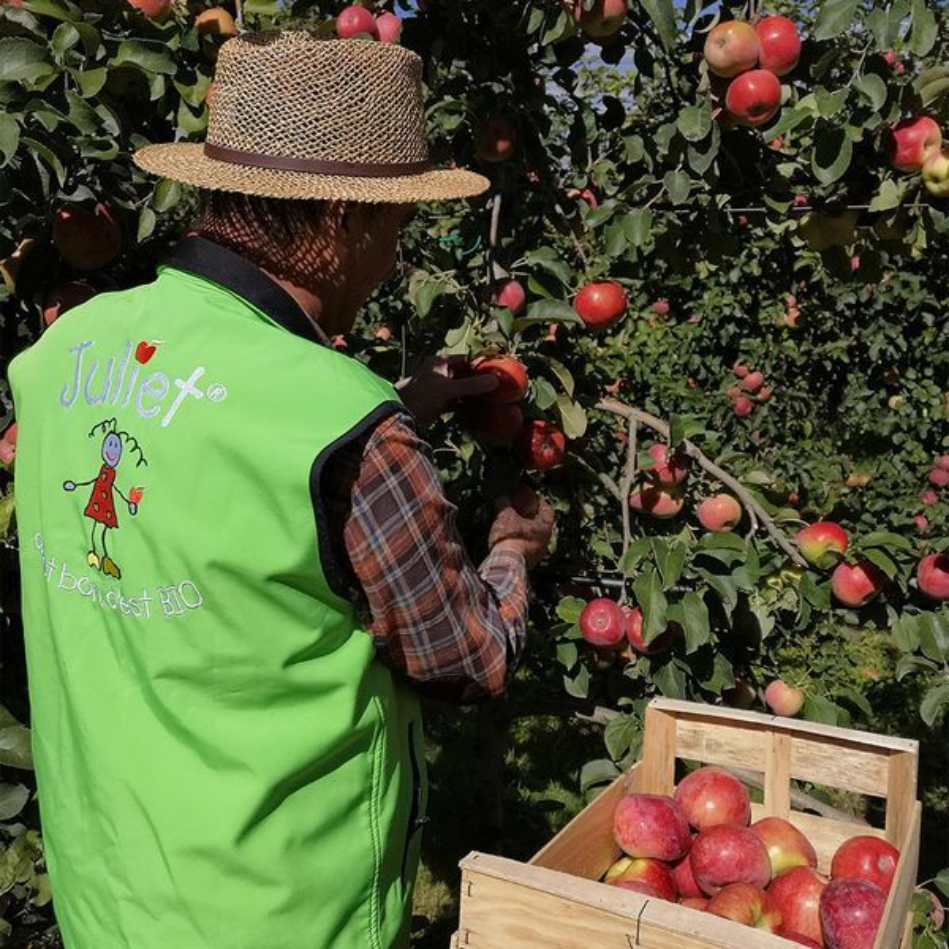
Operator: what's the real distance the pile of apples near column 748, row 865 to the straw hat near column 315, row 125
No need to be exact.
Robot: Straight line: 3 ft.
Operator: Can you tell how far the straw hat is from the camera? No need to be exact.
Robot: Approximately 5 ft.
Operator: Find the distance between the red apple near column 728, row 858 and the camera. No need to be exact.
Robot: Depth: 5 ft.
Operator: From this vantage point, how far off is the plaid shirt? No need to be exact.
Robot: The camera is 5 ft from the plaid shirt.
Operator: The hat brim — depth? No need to be exact.
Robot: I'd say 5 ft.
Operator: Is the pile of apples near column 748, row 865 more distant from the camera than 2.5 ft? (Y/N)
Robot: Y
Operator: Compare the depth of point column 332, row 623 and point column 777, row 750; which is closer to the camera?
Robot: Point column 332, row 623, I think.
